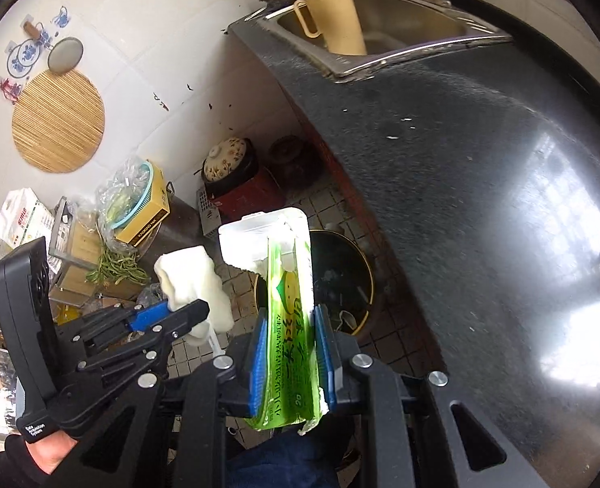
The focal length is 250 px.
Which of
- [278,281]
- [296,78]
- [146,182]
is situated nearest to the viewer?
[278,281]

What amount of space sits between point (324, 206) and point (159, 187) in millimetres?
708

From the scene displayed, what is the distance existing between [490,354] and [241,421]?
43.62 inches

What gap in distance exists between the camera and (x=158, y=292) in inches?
36.92

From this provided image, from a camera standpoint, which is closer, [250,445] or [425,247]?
[425,247]

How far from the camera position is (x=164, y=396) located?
59 millimetres

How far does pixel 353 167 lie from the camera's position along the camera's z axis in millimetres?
216

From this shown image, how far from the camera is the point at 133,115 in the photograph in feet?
2.33

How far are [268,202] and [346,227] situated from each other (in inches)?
14.07

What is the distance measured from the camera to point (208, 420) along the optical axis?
4.8 centimetres

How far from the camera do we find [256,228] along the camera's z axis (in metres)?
0.16

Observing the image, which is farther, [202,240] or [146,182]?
[202,240]

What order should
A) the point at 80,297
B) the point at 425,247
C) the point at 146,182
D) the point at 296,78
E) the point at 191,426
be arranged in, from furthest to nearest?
the point at 80,297 → the point at 146,182 → the point at 296,78 → the point at 425,247 → the point at 191,426

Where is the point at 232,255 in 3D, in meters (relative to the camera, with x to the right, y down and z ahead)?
(-0.045, 0.007, 0.161)

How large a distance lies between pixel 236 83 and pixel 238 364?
1012 mm

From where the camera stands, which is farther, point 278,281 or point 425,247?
point 425,247

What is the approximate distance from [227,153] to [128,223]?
475 millimetres

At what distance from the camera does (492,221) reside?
6.12 inches

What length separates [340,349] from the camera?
0.09 m

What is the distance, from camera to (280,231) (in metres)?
0.15

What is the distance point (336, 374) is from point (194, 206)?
4.401 ft

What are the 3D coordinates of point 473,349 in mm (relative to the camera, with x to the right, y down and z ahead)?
(126, 74, 134)

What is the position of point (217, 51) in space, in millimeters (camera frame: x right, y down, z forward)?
(-287, -693, 653)
